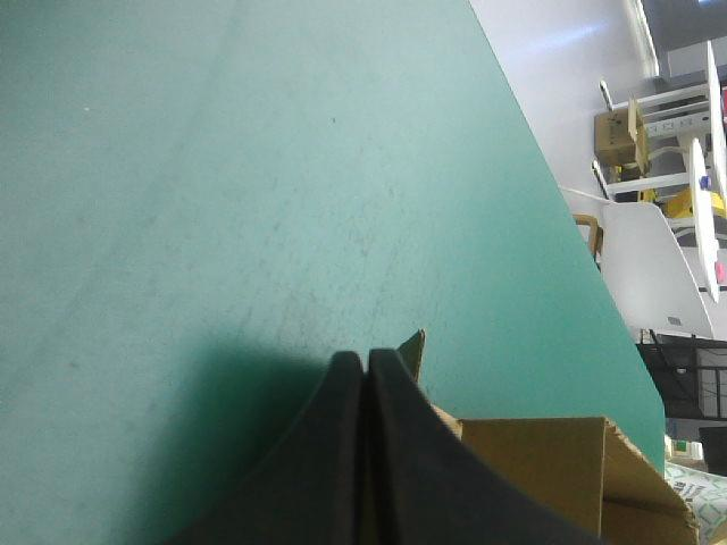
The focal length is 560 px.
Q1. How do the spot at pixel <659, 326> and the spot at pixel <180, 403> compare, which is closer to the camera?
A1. the spot at pixel <180, 403>

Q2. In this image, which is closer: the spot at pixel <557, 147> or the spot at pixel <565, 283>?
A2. the spot at pixel <565, 283>

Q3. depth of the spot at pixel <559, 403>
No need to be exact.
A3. about 591 mm

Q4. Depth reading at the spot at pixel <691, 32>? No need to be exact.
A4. about 4310 mm

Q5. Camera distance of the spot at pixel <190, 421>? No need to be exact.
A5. about 233 mm

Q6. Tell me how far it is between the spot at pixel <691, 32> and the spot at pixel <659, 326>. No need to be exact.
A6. about 3398 mm

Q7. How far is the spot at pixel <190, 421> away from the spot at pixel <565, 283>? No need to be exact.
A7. about 525 mm

